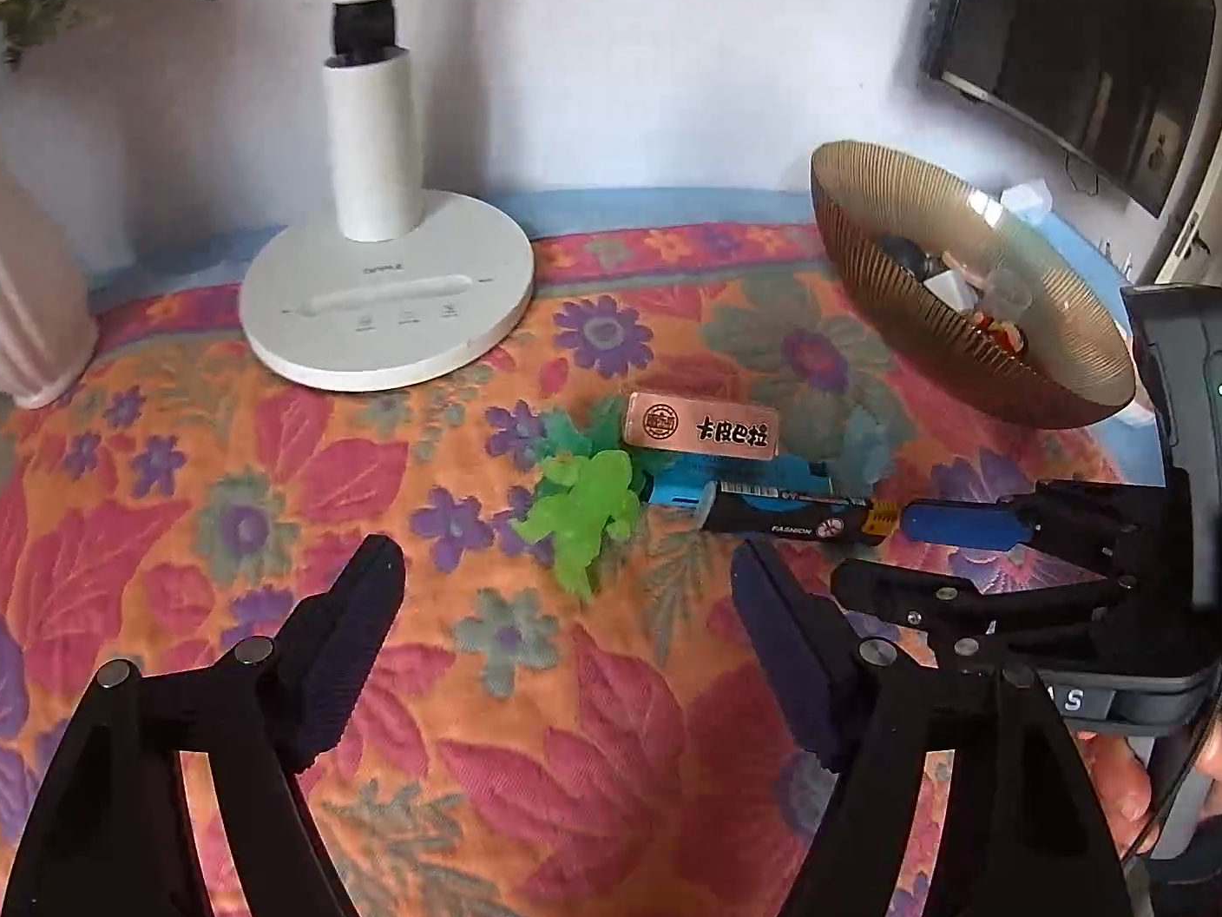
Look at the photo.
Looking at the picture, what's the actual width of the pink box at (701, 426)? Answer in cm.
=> 1.9 cm wide.
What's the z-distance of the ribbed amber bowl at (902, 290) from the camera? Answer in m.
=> 0.207 m, roughly.
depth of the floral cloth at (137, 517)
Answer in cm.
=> Somewhere near 16.3 cm.
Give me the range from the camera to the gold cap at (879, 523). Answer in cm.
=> I'd estimate 17.7 cm.
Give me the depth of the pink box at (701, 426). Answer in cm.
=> Around 18.1 cm.
